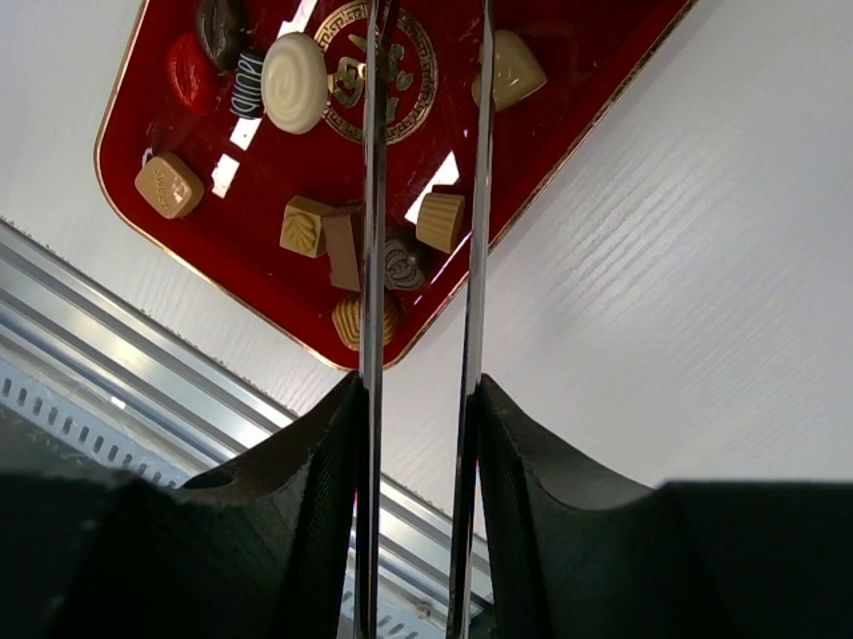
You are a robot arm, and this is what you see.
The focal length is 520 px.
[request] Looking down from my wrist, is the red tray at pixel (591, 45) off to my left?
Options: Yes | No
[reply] No
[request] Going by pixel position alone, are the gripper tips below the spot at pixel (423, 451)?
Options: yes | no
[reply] no
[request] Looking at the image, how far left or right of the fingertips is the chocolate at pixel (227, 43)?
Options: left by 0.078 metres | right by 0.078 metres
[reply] left by 0.078 metres
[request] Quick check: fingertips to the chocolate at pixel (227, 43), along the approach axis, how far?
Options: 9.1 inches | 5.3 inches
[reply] 5.3 inches
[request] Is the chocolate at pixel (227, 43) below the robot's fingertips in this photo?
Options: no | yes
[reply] no
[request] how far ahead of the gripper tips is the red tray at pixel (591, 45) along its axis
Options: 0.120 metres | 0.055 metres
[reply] 0.120 metres
